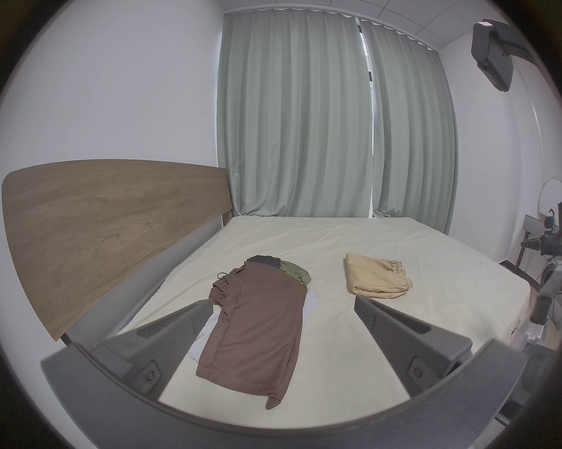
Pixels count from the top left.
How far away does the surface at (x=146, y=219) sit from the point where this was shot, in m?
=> 0.466
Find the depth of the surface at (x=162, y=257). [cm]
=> 54.0
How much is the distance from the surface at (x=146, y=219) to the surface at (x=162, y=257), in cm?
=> 17.8
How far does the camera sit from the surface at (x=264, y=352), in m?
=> 0.271
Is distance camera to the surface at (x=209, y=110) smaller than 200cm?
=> yes
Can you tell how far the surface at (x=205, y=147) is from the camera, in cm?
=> 104.8
